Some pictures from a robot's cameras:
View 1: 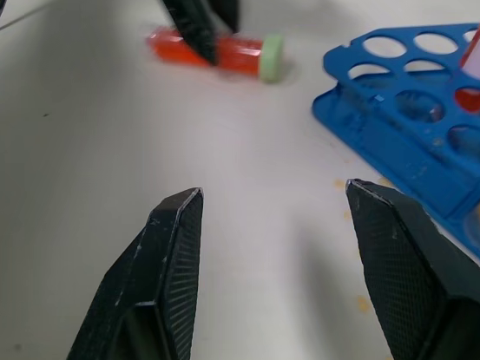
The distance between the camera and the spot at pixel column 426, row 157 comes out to 186 millimetres.
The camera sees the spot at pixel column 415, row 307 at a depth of 64 millimetres.
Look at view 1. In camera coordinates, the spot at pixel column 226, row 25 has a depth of 285 millimetres.
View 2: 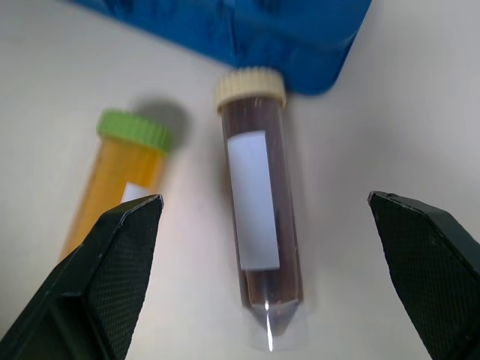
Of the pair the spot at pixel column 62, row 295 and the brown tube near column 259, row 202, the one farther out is the brown tube near column 259, row 202.
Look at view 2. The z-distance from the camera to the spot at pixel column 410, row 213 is 77 millimetres.
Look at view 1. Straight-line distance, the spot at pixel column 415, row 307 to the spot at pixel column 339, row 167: 170 millimetres.
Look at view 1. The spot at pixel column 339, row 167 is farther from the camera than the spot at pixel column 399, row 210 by 155 millimetres.
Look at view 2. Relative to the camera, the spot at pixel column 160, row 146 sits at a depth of 137 millimetres.
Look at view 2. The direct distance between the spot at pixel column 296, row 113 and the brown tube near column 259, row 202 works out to 60 millimetres.
